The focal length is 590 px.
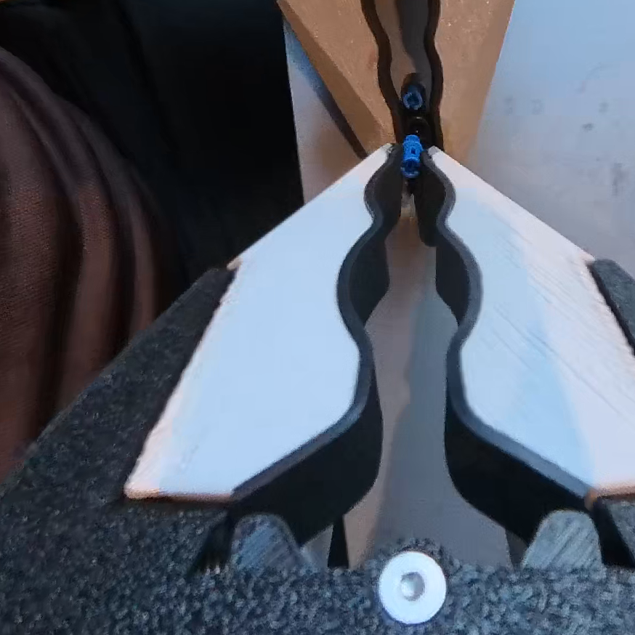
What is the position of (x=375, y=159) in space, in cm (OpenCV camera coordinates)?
(1.3, -3.5, 12.2)

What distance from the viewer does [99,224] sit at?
24.6 centimetres

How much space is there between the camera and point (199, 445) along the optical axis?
0.245 feet

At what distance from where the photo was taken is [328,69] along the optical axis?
0.149 metres

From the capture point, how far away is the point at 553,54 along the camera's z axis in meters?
0.189

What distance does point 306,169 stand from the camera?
19.9 centimetres

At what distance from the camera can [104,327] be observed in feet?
0.779

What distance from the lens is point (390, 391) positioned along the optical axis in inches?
7.17

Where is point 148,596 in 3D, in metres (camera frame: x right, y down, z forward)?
(-0.014, 0.025, 0.064)

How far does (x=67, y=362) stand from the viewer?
0.223 meters

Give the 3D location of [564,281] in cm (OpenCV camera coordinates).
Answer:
(4.0, -0.6, 8.8)

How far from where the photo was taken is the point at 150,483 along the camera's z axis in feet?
0.237
